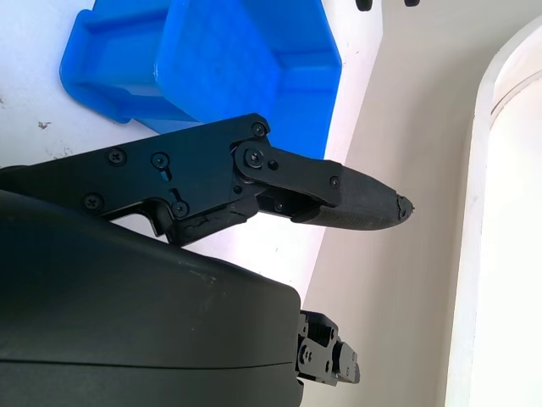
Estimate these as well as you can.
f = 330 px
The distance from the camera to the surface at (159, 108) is 18 cm.
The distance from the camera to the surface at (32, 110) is 15 cm.
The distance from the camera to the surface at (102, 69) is 16 cm.
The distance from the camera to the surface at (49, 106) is 16 cm.
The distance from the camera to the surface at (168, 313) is 6 cm.
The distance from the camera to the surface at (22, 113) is 15 cm.
